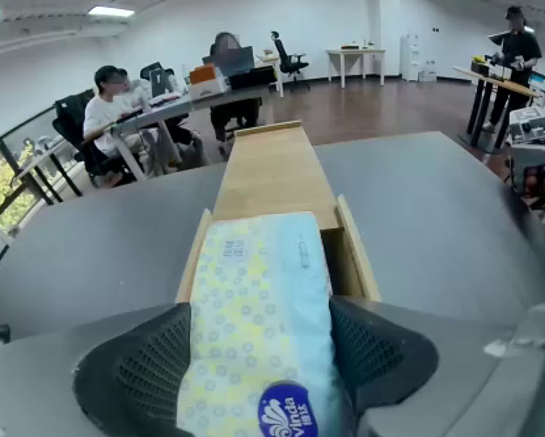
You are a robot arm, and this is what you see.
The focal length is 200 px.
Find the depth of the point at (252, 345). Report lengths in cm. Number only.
10.1
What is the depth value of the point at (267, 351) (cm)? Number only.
9.9
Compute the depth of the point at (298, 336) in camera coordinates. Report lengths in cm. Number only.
10.4
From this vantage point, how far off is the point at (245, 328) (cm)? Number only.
10.5
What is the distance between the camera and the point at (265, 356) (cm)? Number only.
9.7
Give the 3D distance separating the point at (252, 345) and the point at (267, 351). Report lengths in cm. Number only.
0.9
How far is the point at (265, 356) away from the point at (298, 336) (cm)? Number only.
2.1
